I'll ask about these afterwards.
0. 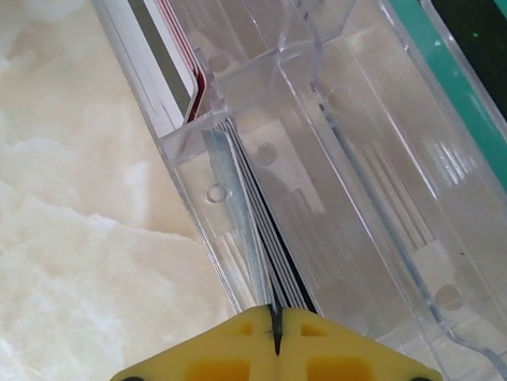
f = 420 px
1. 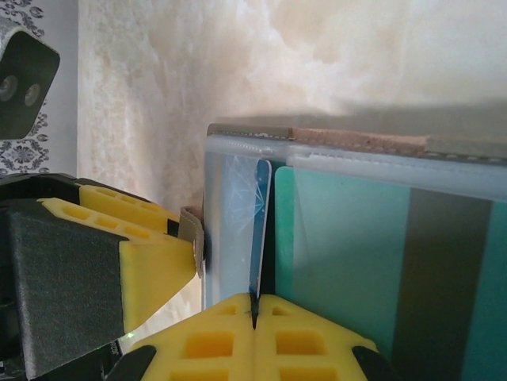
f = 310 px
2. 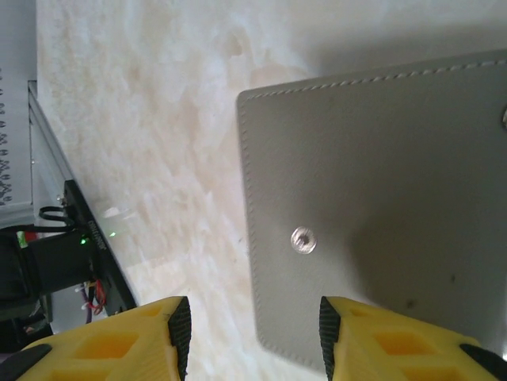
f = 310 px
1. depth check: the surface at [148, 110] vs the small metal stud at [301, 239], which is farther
surface at [148, 110]
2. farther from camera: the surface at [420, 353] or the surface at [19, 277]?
surface at [19, 277]
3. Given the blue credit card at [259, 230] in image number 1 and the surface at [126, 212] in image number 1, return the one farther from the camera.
surface at [126, 212] in image number 1
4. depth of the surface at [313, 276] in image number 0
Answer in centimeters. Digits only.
15.7
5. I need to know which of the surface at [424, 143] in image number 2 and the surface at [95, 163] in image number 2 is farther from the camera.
surface at [95, 163] in image number 2
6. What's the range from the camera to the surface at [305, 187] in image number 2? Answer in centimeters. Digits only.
10.3
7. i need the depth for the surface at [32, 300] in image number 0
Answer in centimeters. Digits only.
16.6
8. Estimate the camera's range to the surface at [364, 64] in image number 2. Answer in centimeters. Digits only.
11.1
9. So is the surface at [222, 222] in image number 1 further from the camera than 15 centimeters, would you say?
No
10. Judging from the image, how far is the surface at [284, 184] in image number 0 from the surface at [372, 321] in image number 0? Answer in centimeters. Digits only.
6.0
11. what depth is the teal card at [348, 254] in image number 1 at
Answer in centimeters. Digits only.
7.1
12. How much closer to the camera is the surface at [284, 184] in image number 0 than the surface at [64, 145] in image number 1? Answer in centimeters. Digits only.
34.9
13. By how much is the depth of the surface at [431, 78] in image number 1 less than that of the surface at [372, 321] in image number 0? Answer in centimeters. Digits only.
8.6
